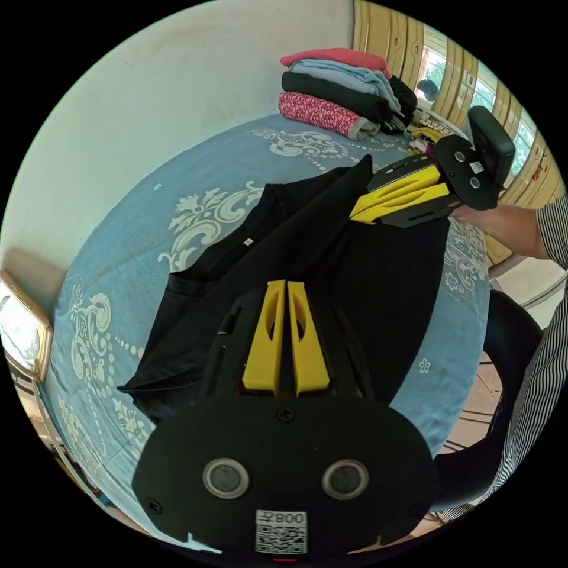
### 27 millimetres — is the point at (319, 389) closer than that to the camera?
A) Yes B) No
B) No

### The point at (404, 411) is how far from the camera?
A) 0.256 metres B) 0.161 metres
B) 0.161 metres

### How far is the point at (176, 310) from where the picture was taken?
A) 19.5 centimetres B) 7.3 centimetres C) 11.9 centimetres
A) 19.5 centimetres

